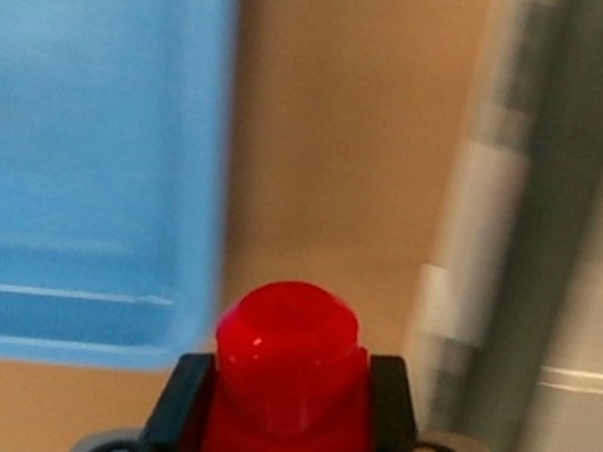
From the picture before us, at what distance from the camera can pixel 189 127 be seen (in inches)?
14.38

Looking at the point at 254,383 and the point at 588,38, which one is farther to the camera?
the point at 588,38

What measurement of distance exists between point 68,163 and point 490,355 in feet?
0.804

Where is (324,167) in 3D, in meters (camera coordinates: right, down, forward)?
(0.012, -0.030, 0.393)

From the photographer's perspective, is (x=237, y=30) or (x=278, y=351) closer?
(x=278, y=351)

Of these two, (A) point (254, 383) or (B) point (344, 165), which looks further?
(B) point (344, 165)

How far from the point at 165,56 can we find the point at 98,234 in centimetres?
10.6

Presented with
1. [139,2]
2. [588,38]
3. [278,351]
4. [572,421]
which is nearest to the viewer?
[278,351]

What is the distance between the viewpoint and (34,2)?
1.166 feet

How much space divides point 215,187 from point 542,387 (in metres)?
0.190

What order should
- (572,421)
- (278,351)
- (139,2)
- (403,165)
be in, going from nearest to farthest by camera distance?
1. (278,351)
2. (139,2)
3. (403,165)
4. (572,421)

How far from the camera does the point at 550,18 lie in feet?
0.641

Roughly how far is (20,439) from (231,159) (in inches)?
8.84

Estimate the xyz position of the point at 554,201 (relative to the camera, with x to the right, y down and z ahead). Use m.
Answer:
(0.070, -0.007, 0.209)

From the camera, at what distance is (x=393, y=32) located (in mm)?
359

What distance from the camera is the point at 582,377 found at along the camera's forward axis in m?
0.453

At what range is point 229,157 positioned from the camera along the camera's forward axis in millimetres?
391

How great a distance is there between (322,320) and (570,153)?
0.316 ft

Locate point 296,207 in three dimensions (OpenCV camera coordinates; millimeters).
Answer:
(-2, -11, 404)

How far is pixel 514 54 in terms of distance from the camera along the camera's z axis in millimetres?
217

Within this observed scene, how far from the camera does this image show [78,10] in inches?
14.04

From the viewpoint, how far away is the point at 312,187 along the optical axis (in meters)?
0.398

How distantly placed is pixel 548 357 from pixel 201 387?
0.126 meters
